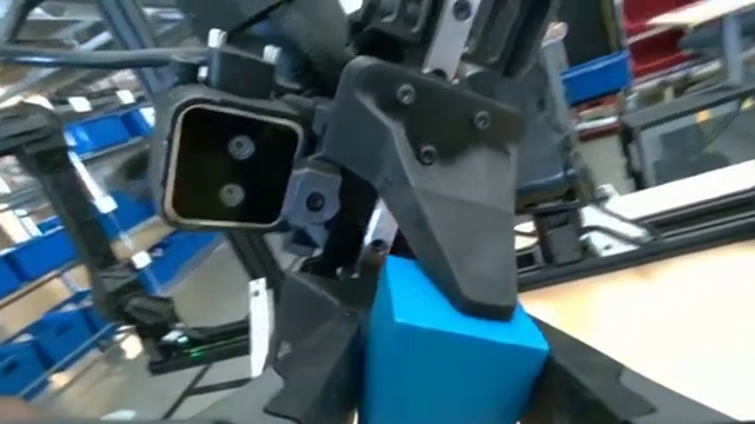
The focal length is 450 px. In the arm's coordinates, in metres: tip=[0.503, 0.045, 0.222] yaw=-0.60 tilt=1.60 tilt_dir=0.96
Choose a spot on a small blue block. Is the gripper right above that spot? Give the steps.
Small blue block: at (453, 366)
Going straight down, the gripper lands at: (432, 328)
Error right in the picture ≈ 0.003 m
Error up in the picture ≈ -0.024 m
Picture right, in the arm's axes = (cos(yaw), sin(yaw)) = (cos(-0.60), sin(-0.60)) = (0.825, -0.565)
Picture up, in the arm's axes = (-sin(yaw), cos(yaw)) = (0.565, 0.825)
Move = error right · picture right + error up · picture up = 0.003 · (0.825, -0.565) + (-0.024) · (0.565, 0.825) = (-0.011, -0.021) m
Goal = tip + move = (0.503, 0.045) + (-0.011, -0.021) = (0.492, 0.024) m
Distance to move = √((-0.011)² + (-0.021)²) = 0.024 m
Lined up (within 0.02 m)? 0.024 ≥ 0.02, so no
